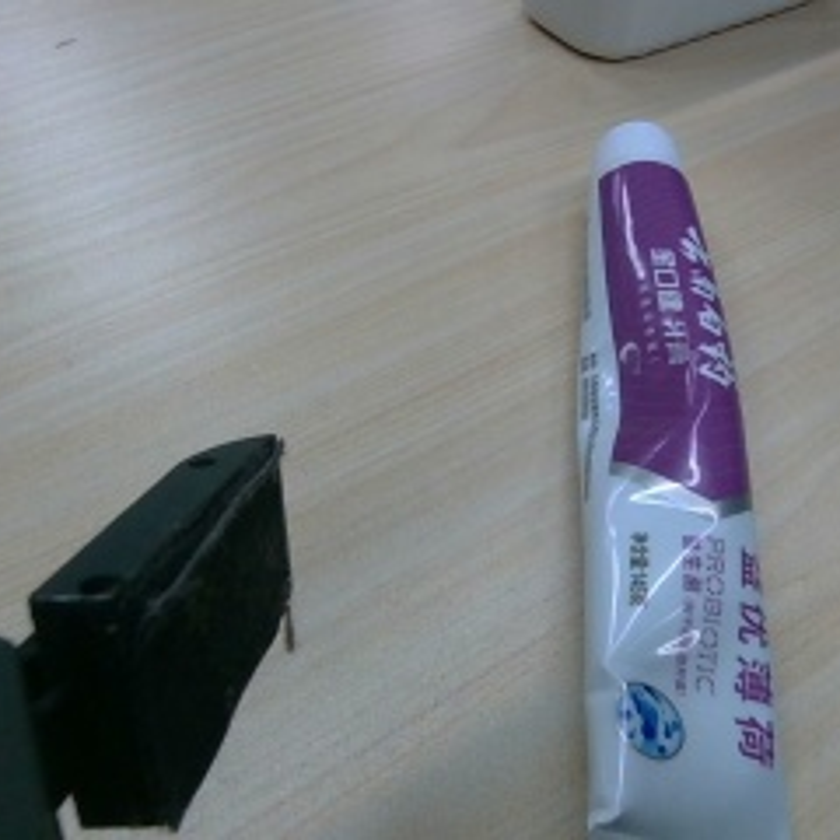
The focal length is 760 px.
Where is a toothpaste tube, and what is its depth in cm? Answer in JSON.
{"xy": [680, 687], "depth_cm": 12.8}
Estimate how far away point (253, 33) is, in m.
0.31
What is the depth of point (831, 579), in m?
0.17
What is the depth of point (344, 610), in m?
0.16
